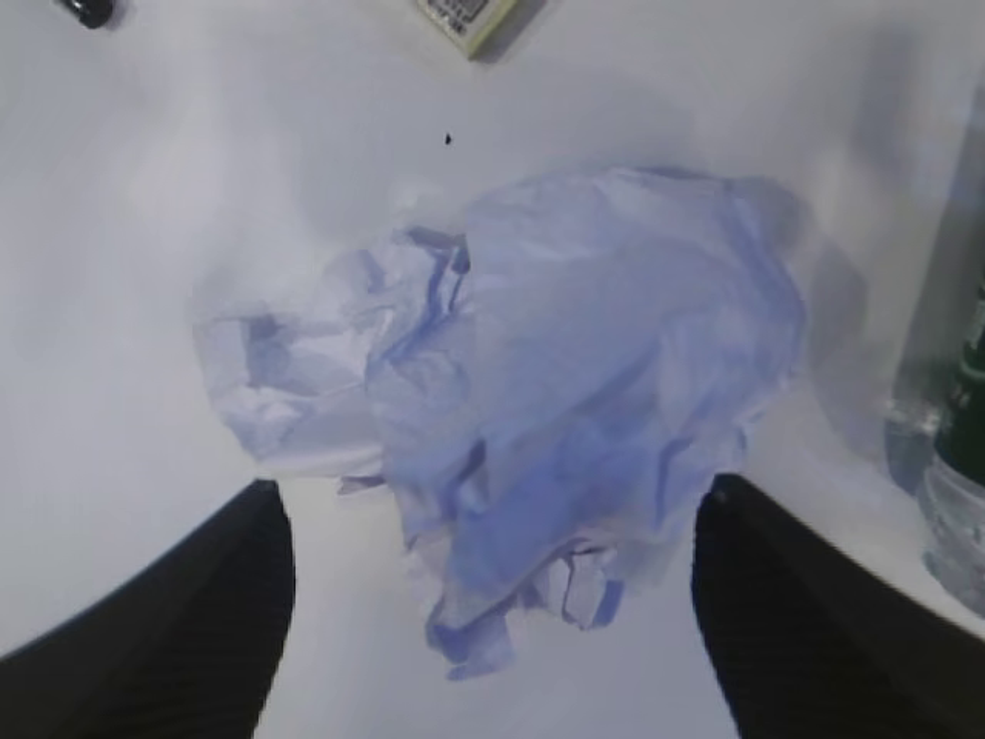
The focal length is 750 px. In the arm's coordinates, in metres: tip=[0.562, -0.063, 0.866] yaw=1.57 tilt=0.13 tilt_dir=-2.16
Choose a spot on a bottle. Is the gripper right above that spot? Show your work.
Bottle: pixel (951, 491)
Going straight down, the gripper lands at: (488, 499)
Offset right in the image ≈ 0.095 m
Offset up in the image ≈ -0.020 m
Image right, in the arm's axes = (cos(yaw), sin(yaw)) = (cos(1.57), sin(1.57)) = (0.001, 1.000)
Image up, in the arm's axes = (-sin(yaw), cos(yaw)) = (-1.000, 0.001)
Move = offset right × image right + offset up × image up = 0.095 × (0.001, 1.000) + (-0.020) × (-1.000, 0.001) = (0.020, 0.095) m
Goal = tip + move = (0.562, -0.063) + (0.020, 0.095) = (0.582, 0.032) m
Distance to move = √(0.020² + 0.095²) = 0.097 m
Lined up (within 0.02 m)? 0.097 ≥ 0.02, so no
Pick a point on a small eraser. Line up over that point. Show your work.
Small eraser: pixel (467, 22)
Going straight down, the gripper lands at: (488, 499)
Offset right in the image ≈ -0.011 m
Offset up in the image ≈ 0.073 m
Image right, in the arm's axes = (cos(yaw), sin(yaw)) = (cos(1.57), sin(1.57)) = (0.001, 1.000)
Image up, in the arm's axes = (-sin(yaw), cos(yaw)) = (-1.000, 0.001)
Move = offset right × image right + offset up × image up = -0.011 × (0.001, 1.000) + 0.073 × (-1.000, 0.001) = (-0.073, -0.011) m
Goal = tip + move = (0.562, -0.063) + (-0.073, -0.011) = (0.489, -0.074) m
Distance to move = √((-0.073)² + (-0.011)²) = 0.074 m
Lined up before the move (within 0.02 m)? 0.074 ≥ 0.02, so no
